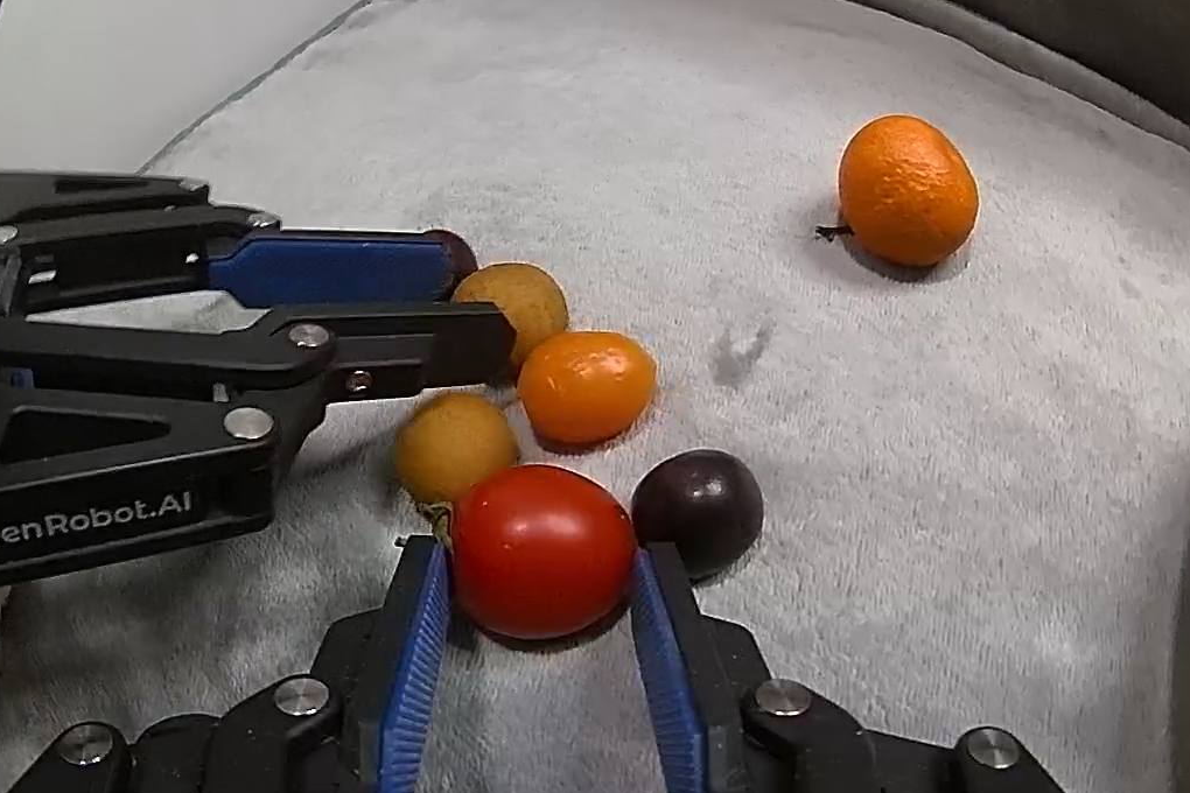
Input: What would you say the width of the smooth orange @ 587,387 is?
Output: 2.8 centimetres
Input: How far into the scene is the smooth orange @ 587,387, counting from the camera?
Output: 14.5 centimetres
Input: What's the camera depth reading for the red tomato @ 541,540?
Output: 11.5 centimetres
